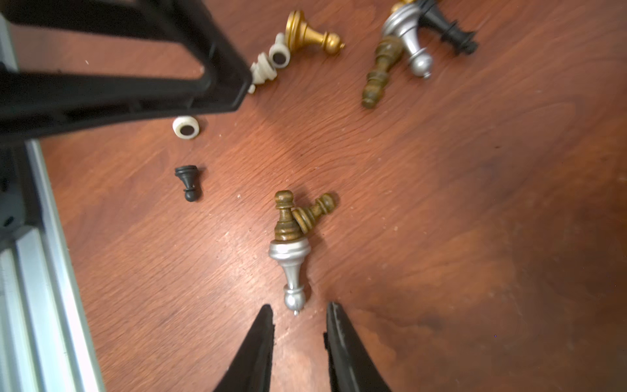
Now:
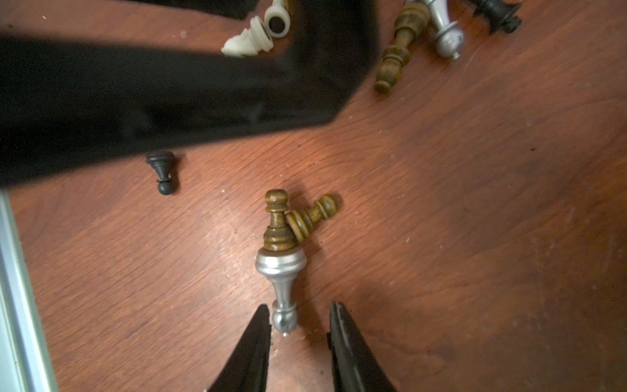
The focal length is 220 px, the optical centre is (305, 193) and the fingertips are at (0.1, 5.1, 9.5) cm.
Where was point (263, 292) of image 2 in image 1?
[275, 280]
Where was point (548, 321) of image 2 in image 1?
[519, 291]
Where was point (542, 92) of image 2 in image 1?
[501, 99]
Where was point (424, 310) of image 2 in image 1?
[413, 287]
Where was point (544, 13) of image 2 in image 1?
[498, 37]
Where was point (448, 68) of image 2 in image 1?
[422, 84]
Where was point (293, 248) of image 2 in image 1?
[299, 237]
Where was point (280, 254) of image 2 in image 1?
[289, 242]
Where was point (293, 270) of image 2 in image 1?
[301, 255]
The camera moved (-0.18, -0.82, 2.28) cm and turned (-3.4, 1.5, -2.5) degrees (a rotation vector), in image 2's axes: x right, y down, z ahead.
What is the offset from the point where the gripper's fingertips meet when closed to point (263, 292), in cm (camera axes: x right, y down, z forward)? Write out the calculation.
Match in image 1: (275, 280)
Lens distortion: small
With the camera's turn undone = (275, 280) rotated by (3.4, -1.5, 2.5) degrees = (266, 264)
Shift in y = 264 − 292 = -28 px
Pixels from centre = 264 − 193 = 71 px
Depth = (focal length × move down − pixels from centre × move ahead) ÷ shift = (220 × (-0.82) − 71 × 2.28) ÷ (-28) = (-180.4 − 161.88) ÷ (-28) = -342.28 ÷ (-28) = 12.2 cm
Right of the camera ≈ -2.3 cm
Down from the camera ≈ 5.1 cm
Offset = (right, down, depth) − fingertips = (-2.3, 5.1, 12.2) − (0.1, 5.1, 9.5) = (-2.4, 0.0, 2.7) cm
Between the fingers? no
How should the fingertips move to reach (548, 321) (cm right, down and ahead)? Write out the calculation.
Match in image 1: (519, 291)
Lens distortion: small
With the camera's turn undone = (519, 291) rotated by (3.4, -1.5, 2.5) degrees = (499, 282)
Shift in x = 499 − 548 = -49 px
Pixels from centre = 499 − 305 = 194 px
Depth = (focal length × move right − pixels from centre × move ahead) ÷ shift = (220 × (-0.18) − 194 × 2.28) ÷ (-49) = (-39.6 − 442.32) ÷ (-49) = -481.92 ÷ (-49) = 9.8 cm
Right of the camera ≈ 10.9 cm
Down from the camera ≈ 5.3 cm
Offset = (right, down, depth) − fingertips = (10.9, 5.3, 9.8) − (0.1, 5.1, 9.5) = (10.8, 0.2, 0.3) cm
Between the fingers? no
